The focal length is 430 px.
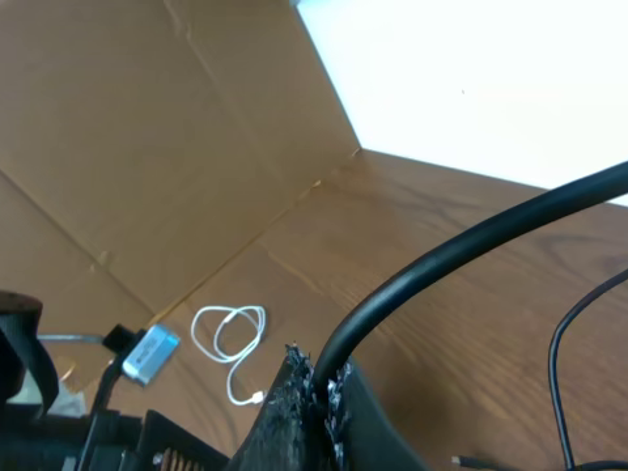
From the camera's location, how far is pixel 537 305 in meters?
0.529

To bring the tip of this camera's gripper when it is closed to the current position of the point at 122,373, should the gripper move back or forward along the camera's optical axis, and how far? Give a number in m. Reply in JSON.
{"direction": "forward", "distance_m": 0.198}

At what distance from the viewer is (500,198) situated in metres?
0.691

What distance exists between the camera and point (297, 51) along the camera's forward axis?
0.881m

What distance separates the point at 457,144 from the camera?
2.484 feet

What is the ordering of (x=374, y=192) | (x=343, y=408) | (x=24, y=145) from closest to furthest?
(x=343, y=408) < (x=24, y=145) < (x=374, y=192)

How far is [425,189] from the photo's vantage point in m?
0.798

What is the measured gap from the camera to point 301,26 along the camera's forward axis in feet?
2.853

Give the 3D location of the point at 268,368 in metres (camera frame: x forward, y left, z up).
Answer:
(0.653, 0.069, -0.205)

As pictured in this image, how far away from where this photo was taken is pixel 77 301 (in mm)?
791

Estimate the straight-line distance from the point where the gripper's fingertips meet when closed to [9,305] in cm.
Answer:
25.2

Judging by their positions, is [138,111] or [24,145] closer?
[24,145]

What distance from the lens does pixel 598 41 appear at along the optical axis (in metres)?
0.463

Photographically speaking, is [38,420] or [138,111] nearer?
[38,420]

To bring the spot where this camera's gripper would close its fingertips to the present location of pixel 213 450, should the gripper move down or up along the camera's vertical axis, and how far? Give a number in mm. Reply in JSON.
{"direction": "down", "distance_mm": 103}

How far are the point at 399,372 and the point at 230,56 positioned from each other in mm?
640

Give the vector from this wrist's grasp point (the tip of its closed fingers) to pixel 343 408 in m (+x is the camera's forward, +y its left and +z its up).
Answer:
(-0.016, -0.007, 0.002)

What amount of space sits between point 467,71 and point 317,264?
0.401m

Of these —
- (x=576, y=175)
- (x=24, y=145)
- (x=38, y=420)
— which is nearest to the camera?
(x=38, y=420)

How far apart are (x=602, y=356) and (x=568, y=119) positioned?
298 mm

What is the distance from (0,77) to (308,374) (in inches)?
30.34

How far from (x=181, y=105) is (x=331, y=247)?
38.7 centimetres

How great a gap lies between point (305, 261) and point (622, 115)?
0.521 m

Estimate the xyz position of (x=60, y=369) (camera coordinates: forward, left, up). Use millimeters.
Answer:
(812, 493, -261)

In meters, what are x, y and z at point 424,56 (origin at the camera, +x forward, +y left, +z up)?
(0.676, -0.176, 0.285)

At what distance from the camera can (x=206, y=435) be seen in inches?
24.28

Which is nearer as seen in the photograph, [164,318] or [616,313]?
[616,313]
